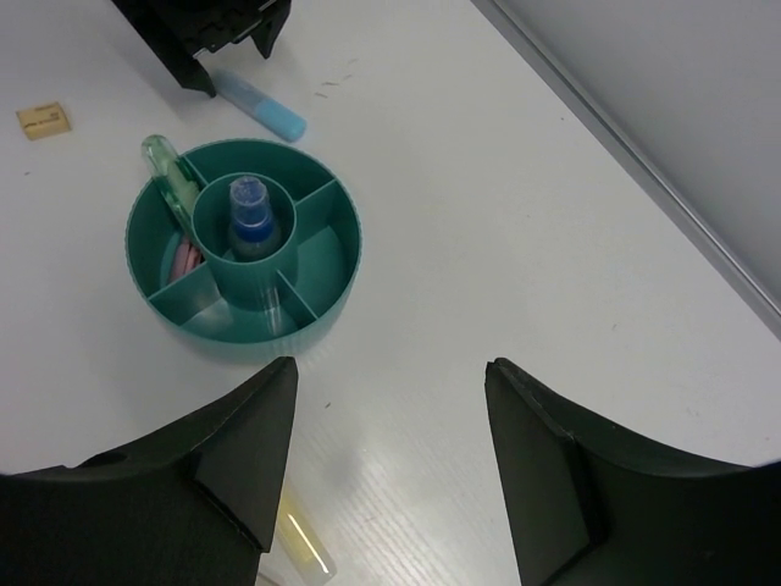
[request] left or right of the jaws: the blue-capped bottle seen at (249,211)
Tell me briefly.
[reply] Left for the blue-capped bottle seen at (249,211).
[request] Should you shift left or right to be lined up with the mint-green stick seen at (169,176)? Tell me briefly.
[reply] left
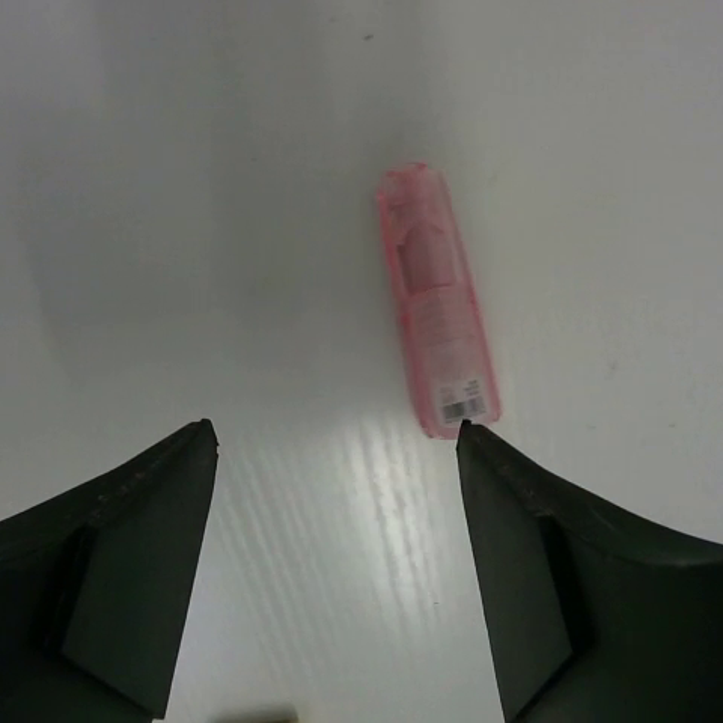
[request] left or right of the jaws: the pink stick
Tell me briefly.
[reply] Right for the pink stick.
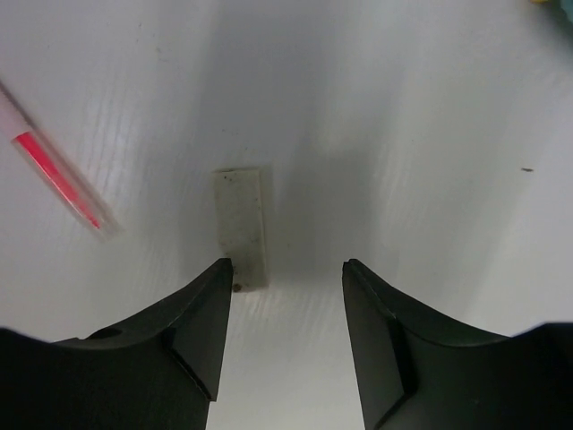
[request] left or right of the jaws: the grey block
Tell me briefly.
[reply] Left for the grey block.
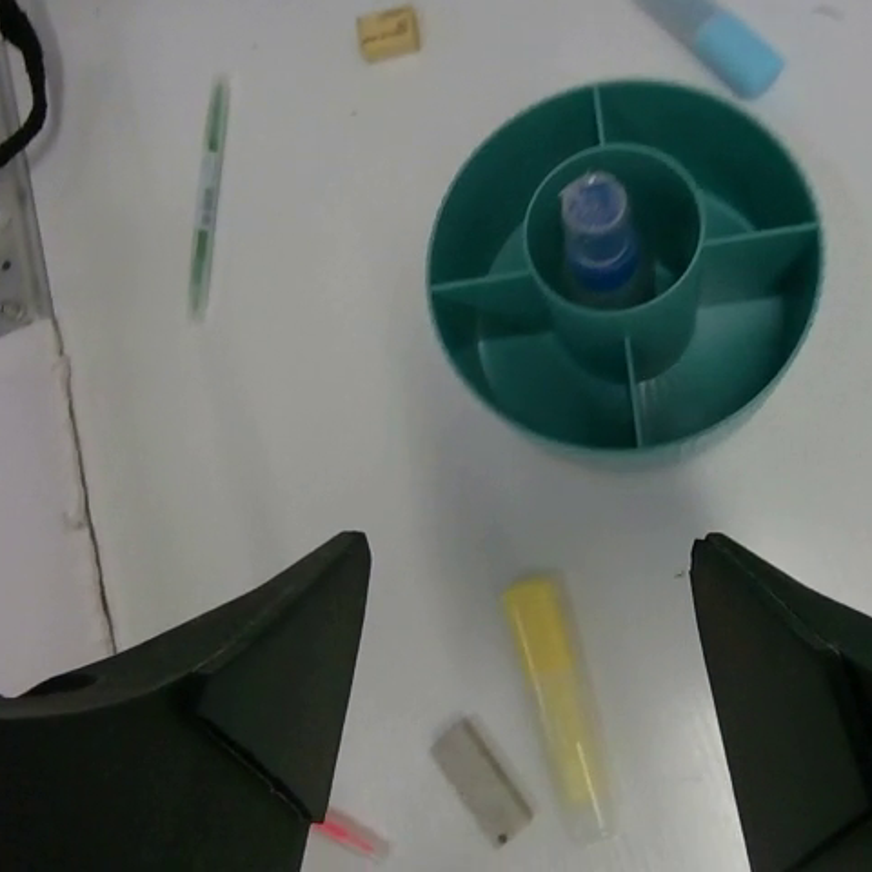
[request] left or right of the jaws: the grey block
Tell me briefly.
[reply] Left for the grey block.
